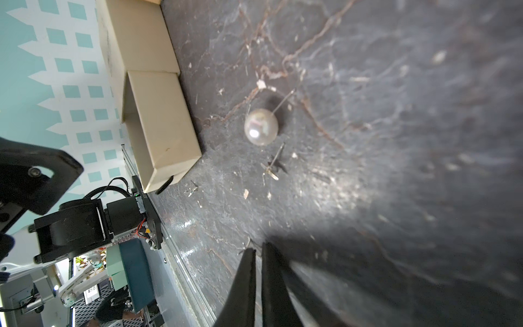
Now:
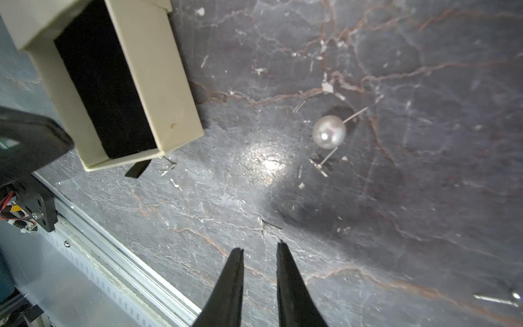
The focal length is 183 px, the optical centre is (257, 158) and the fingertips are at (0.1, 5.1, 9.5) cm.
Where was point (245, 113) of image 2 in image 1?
[221, 131]
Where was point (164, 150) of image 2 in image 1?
[156, 167]
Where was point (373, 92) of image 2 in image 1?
[295, 71]
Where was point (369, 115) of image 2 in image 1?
[300, 97]
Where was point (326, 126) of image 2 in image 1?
[251, 120]
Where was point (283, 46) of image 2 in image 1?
[228, 64]
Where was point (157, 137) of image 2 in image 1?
[152, 158]
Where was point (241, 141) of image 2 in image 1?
[223, 157]
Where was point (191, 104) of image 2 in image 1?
[190, 133]
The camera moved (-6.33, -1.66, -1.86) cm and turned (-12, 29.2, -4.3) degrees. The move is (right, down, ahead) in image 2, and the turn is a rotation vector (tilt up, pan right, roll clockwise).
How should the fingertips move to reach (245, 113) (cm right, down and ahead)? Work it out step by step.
Match in image 1: (221, 131)
Lens distortion: small
Without the rotation = (221, 131) rotated by (12, -29.2, 4.3) degrees = (99, 66)
Parallax in x = 99 − 245 = -146 px
Pixels from centre = 99 − 257 = -158 px
Depth = (focal length × move right − pixels from centre × move ahead) ÷ parallax = (183 × (-6.33) − (-158) × (-1.86)) ÷ (-146) = (-1158.39 − 293.88) ÷ (-146) = -1452.27 ÷ (-146) = 9.9 cm
Right of the camera ≈ -0.6 cm
Down from the camera ≈ -2.3 cm
From the fingertips = (right, down, depth) − fingertips = (-0.6, -2.3, 9.9) − (0.1, 5.1, 9.5) = (-0.7, -7.4, 0.4) cm
Would the fingertips close on that exact spot? no
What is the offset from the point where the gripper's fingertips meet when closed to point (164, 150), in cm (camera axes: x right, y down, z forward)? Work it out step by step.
Match in image 1: (156, 167)
Lens distortion: small
Without the rotation = (156, 167) rotated by (12, -29.2, 4.3) degrees = (-42, 102)
Parallax in x = -42 − 164 = -206 px
Pixels from centre = -42 − 257 = -299 px
Depth = (focal length × move right − pixels from centre × move ahead) ÷ parallax = (183 × (-6.33) − (-299) × (-1.86)) ÷ (-206) = (-1158.39 − 556.14) ÷ (-206) = -1714.53 ÷ (-206) = 8.3 cm
Right of the camera = (x − centre x) × depth ÷ focal length = (164 − 257) × 8.3 ÷ 183 = -4.2 cm
Down from the camera = (y − centre y) × depth ÷ focal length = (150 − 158) × 8.3 ÷ 183 = -0.4 cm
From the fingertips = (right, down, depth) − fingertips = (-4.2, -0.4, 8.3) − (0.1, 5.1, 9.5) = (-4.3, -5.5, -1.2) cm
Would the fingertips close on that exact spot? no
